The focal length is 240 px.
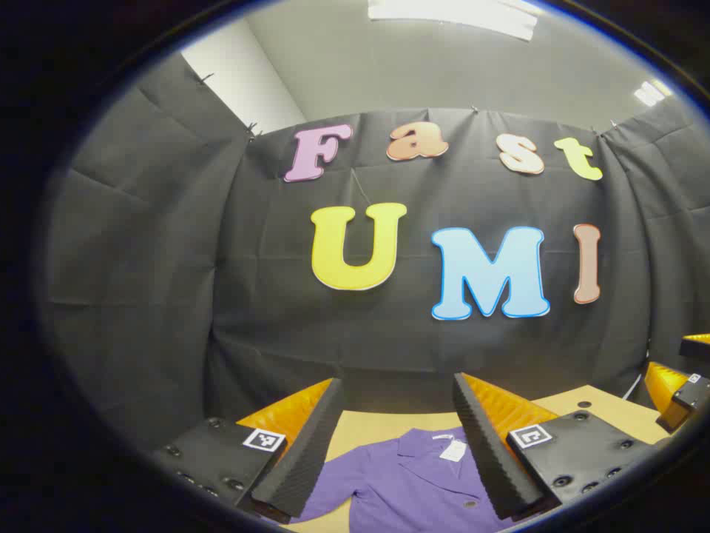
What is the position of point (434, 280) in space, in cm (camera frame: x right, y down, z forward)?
(26.3, 5.2, 75.1)

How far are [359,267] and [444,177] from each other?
1.757ft

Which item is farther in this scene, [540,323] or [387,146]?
[387,146]

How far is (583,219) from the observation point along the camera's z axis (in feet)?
2.00

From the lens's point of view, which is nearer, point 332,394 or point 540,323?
point 332,394

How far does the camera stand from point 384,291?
78.8 centimetres

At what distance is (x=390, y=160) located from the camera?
93.5 centimetres

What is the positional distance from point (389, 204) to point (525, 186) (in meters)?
0.58

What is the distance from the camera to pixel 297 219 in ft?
3.16

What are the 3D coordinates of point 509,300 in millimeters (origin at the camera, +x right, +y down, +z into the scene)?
(504, 126, 649)

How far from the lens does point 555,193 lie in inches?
26.47

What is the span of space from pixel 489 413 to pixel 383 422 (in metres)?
0.74

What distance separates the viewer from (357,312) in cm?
79.6

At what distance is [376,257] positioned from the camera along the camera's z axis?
2.726 feet

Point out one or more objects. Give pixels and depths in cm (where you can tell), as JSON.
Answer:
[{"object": "tan table", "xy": [367, 426], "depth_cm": 59.7}, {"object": "purple garment", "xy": [404, 485]}, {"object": "white tag", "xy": [453, 450]}]

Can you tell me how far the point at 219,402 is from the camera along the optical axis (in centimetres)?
88.9

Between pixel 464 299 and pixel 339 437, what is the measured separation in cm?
64.2

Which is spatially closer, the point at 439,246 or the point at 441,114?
the point at 439,246
